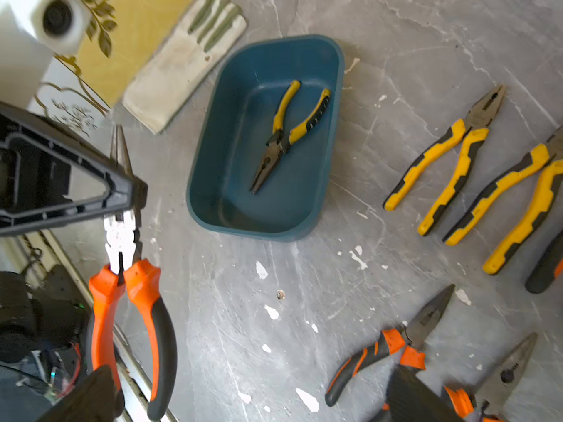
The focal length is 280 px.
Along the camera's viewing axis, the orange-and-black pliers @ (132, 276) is 14.3 centimetres out.
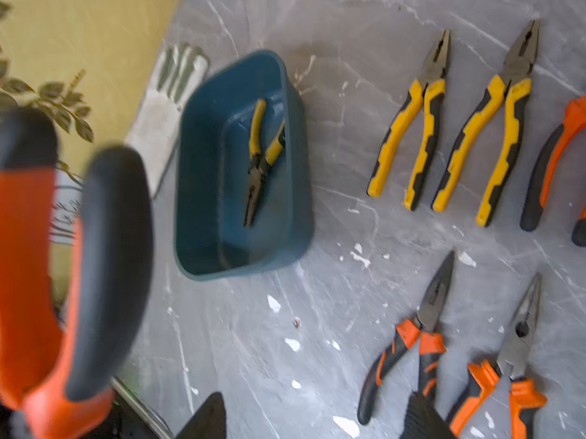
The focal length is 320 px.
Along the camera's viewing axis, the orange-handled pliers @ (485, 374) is 24.2 centimetres out.
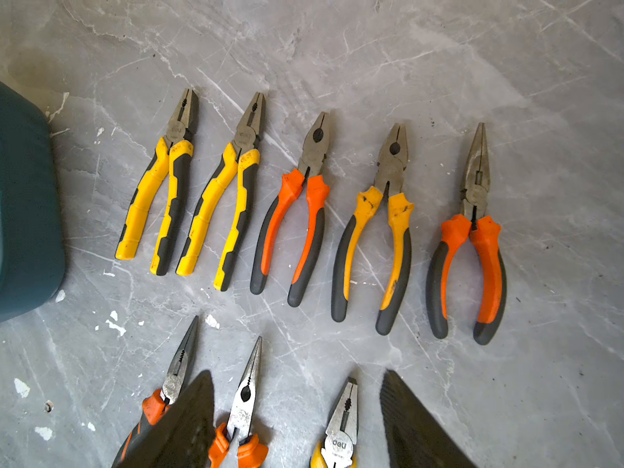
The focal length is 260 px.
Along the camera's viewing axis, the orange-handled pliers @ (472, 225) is 21.2 centimetres out.
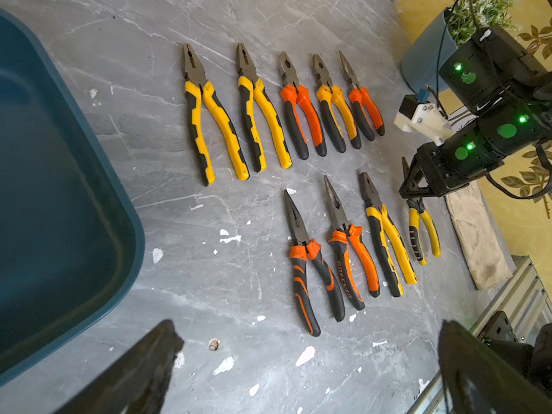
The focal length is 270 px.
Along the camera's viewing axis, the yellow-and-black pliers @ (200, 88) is 32.2 centimetres out.
